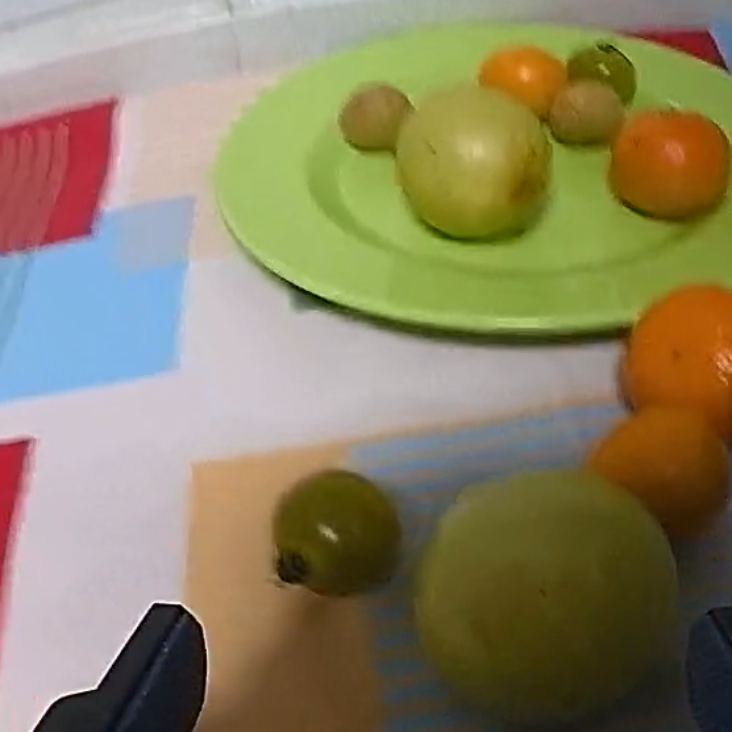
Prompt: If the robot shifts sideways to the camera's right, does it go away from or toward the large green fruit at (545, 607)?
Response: toward

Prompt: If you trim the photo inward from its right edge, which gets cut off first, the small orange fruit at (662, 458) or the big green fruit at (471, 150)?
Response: the small orange fruit

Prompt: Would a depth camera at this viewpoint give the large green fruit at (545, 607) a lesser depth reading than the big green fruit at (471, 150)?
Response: yes

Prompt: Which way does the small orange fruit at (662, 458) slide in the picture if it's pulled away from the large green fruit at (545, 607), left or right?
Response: right

